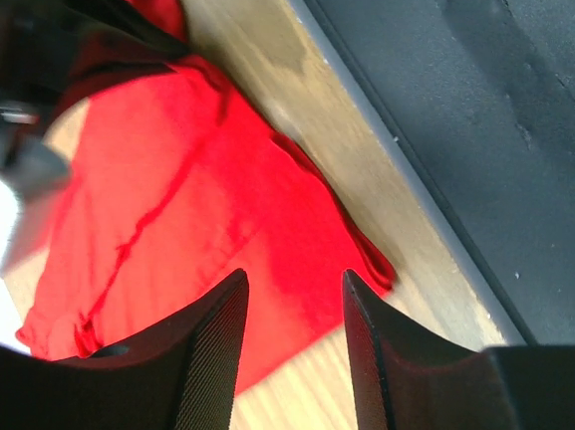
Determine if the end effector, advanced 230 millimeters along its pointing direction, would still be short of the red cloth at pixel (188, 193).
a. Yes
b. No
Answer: b
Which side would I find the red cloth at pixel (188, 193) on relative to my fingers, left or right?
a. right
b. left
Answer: b
